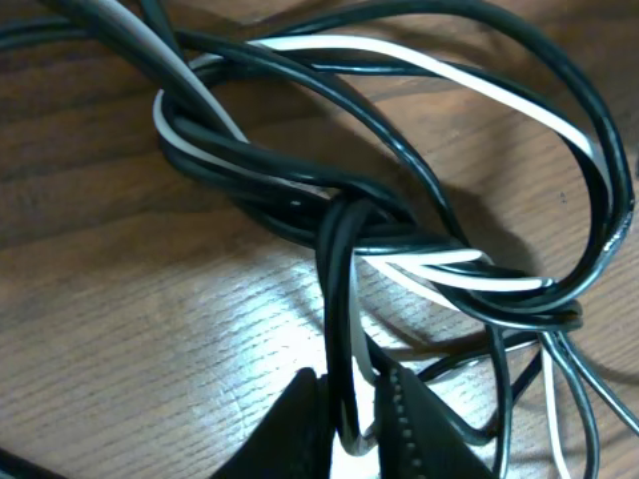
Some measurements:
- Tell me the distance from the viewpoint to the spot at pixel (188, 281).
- About 12.5 centimetres.
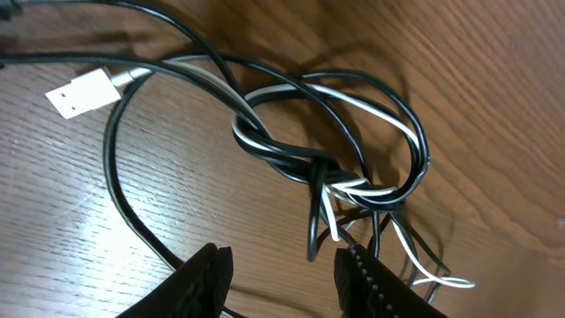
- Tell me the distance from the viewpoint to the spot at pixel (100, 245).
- About 16.6 centimetres.
